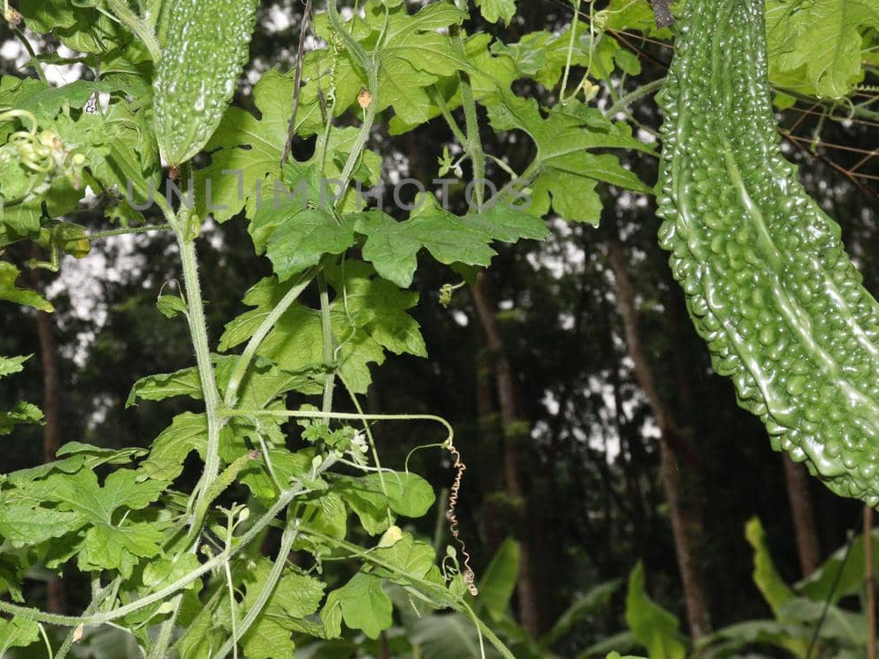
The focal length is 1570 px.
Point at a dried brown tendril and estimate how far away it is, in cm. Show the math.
Location: (454, 517)
Edges: (450, 441), (470, 593)
Size in the image = sqrt((470 - 450)^2 + (593 - 441)^2) = 153 px
Physical size ≈ 6.9 cm
Distance = focal length * physical size / size in the image = 1570 * 6.9 / 153 = 70.8 cm
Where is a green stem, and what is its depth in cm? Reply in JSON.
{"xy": [159, 592], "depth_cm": 64.7}
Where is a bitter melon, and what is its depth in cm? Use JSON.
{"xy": [785, 271], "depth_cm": 59.3}
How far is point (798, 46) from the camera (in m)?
0.794
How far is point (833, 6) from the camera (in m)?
0.767
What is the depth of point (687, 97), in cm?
61.5
